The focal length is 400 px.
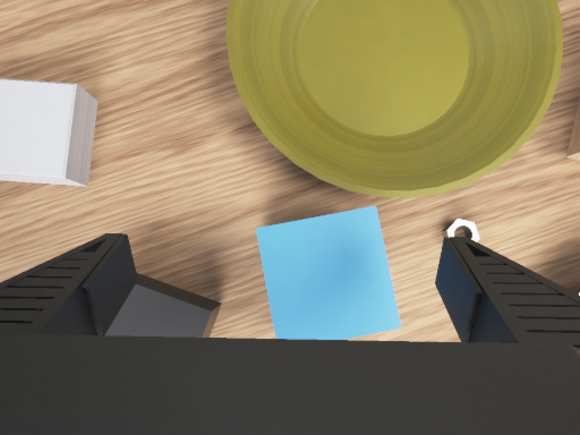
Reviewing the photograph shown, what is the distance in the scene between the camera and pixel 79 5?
0.191m

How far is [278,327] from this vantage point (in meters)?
0.137

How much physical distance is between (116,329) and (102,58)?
12.5cm

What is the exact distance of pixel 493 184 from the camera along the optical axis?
187 mm

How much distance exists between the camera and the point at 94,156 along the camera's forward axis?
0.606 ft

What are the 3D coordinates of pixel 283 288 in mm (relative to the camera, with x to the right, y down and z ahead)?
(-2, 24, 138)

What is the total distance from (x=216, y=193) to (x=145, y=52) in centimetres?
7.5

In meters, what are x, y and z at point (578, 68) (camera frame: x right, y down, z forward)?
(0.138, -0.071, 0.193)

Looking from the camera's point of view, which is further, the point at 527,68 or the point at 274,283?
the point at 527,68

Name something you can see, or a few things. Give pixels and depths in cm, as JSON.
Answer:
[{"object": "plate", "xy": [395, 85], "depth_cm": 18.6}, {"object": "nut", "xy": [465, 225], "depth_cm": 17.9}, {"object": "block", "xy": [329, 276], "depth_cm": 13.9}]

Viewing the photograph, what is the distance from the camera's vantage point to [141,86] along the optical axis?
0.188m

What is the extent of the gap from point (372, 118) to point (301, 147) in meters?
0.041

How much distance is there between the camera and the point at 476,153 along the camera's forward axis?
0.169 metres

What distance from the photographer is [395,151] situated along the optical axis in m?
0.178

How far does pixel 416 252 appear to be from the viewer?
18.3 cm

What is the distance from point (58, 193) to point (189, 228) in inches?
2.44

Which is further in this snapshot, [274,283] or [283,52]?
[283,52]

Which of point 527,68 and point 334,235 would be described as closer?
point 334,235
